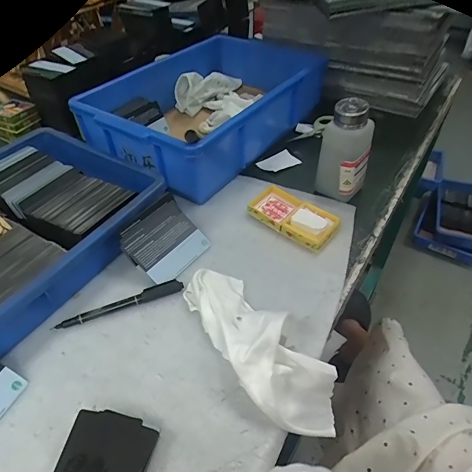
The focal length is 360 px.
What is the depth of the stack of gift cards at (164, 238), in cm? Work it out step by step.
Endpoints: (135, 266), (188, 219)
True size ≈ 8.1 cm
Apparent size = √((188 - 135)² + (266 - 219)²) = 71 px
Distance = focal length · true size / apparent size = 360 · 8.1 / 71 = 41.1 cm
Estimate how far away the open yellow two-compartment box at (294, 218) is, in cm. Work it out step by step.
Endpoints: (254, 198), (332, 237)
True size ≈ 11.2 cm
Apparent size = √((332 - 254)² + (237 - 198)²) = 87 px
Distance = focal length · true size / apparent size = 360 · 11.2 / 87 = 46.3 cm
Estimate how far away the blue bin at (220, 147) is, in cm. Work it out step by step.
Endpoints: (109, 154), (326, 59)
True size ≈ 38.3 cm
Apparent size = √((326 - 109)² + (154 - 59)²) = 237 px
Distance = focal length · true size / apparent size = 360 · 38.3 / 237 = 58.2 cm
